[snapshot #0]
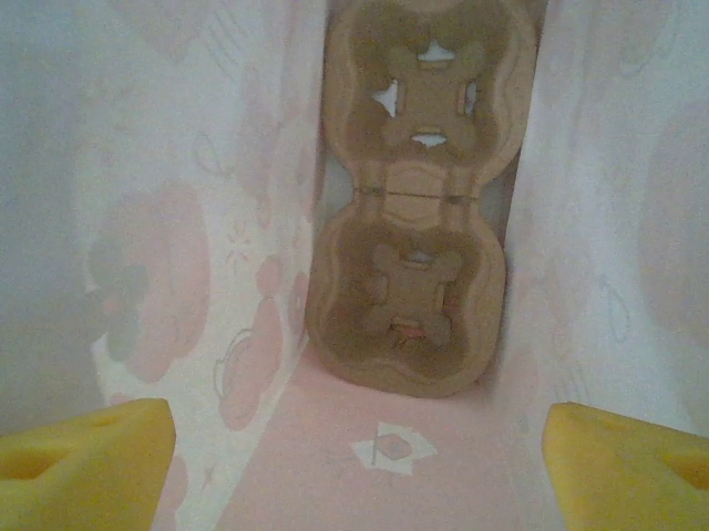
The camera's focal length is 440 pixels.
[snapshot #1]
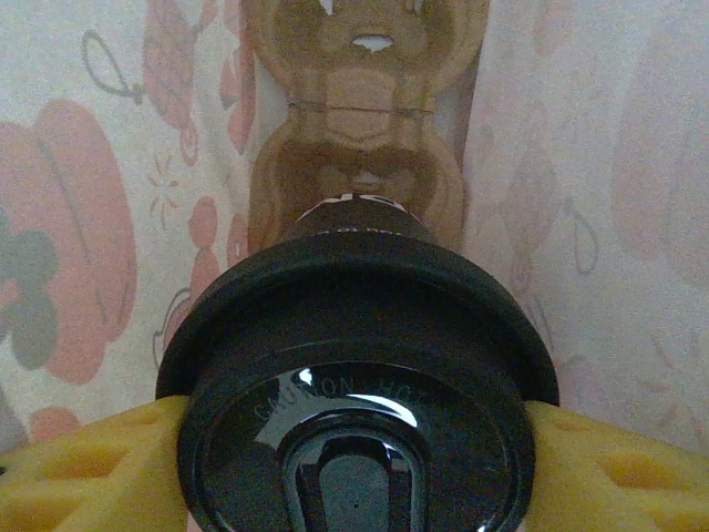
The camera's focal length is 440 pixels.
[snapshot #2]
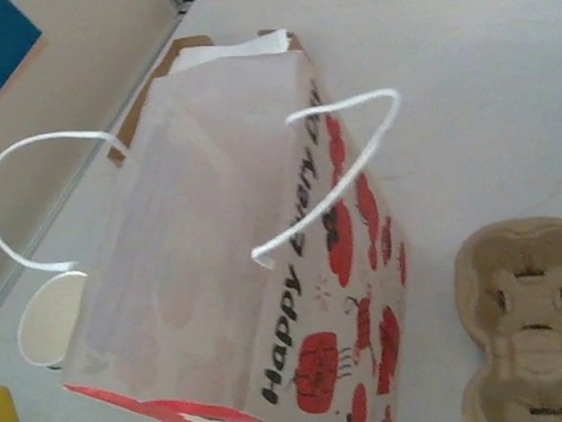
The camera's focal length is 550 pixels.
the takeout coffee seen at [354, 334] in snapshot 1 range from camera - 7.0 cm.
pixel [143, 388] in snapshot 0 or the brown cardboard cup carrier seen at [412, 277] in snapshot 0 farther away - The brown cardboard cup carrier seen at [412, 277] in snapshot 0.
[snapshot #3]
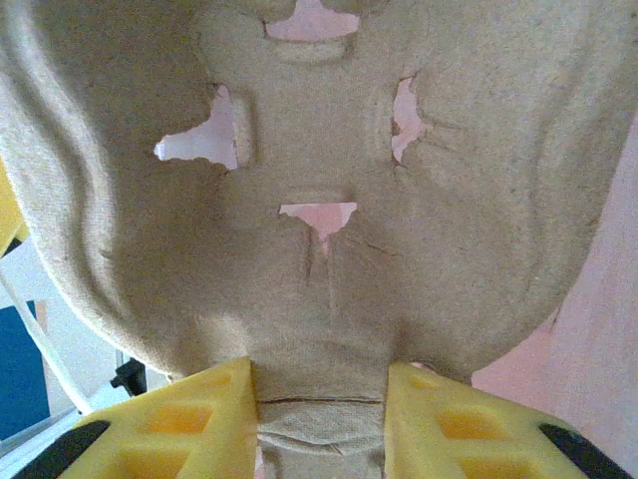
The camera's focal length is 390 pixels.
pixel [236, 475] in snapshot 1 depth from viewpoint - 7.9 cm.
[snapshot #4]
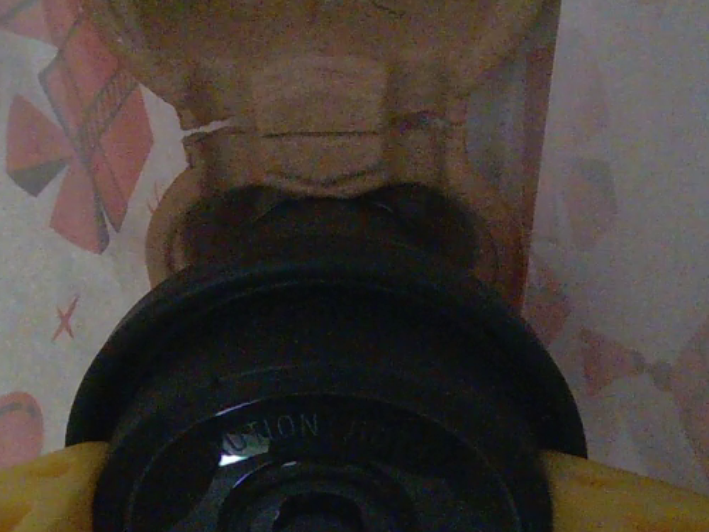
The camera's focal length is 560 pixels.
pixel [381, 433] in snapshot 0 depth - 20.2 cm.
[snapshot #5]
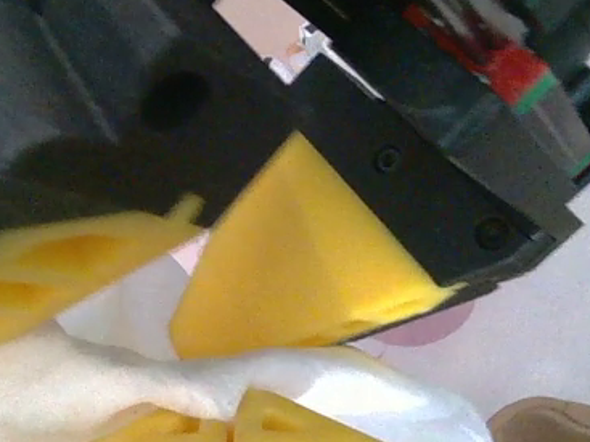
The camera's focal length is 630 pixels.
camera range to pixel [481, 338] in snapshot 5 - 48.3 cm.
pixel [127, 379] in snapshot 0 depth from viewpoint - 9.7 cm.
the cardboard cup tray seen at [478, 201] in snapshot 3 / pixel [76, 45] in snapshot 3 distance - 8.4 cm.
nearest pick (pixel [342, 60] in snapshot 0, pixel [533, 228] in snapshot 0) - Pixel [533, 228] in snapshot 0.
